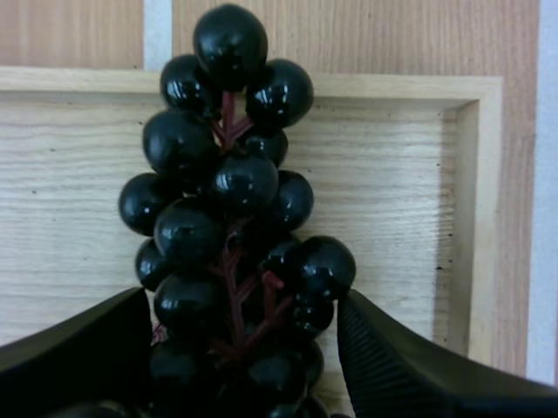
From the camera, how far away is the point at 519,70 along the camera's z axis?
0.14 m

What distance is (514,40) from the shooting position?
13.5 cm

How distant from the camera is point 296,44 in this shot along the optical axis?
0.14 m

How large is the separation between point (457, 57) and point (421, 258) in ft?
0.27

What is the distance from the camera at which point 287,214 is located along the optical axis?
0.10m

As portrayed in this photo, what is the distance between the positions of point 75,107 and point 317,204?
0.10 m

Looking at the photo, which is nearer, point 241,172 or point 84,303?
point 241,172

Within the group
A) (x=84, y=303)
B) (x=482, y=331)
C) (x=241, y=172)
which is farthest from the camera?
(x=84, y=303)

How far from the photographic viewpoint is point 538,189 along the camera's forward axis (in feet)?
0.45

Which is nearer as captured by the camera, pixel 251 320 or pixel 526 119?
pixel 251 320

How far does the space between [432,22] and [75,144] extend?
152 mm

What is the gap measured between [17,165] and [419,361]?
0.524ft

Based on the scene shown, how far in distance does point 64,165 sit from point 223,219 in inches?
3.36

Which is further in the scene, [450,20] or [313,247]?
[450,20]

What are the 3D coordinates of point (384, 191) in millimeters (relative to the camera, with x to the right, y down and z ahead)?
(40, -8, 132)

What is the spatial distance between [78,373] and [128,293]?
0.03 m

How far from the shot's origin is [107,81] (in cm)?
11.9

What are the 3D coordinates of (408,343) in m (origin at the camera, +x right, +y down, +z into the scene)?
(0.028, 0.029, 0.074)

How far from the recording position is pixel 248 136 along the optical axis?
0.330 feet

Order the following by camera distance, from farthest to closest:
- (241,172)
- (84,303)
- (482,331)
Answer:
(84,303) > (482,331) > (241,172)

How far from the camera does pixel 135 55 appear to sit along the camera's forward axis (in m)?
0.14

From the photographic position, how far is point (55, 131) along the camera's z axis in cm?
13.5

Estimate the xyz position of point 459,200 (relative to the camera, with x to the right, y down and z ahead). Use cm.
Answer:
(6.8, -0.4, 12.9)
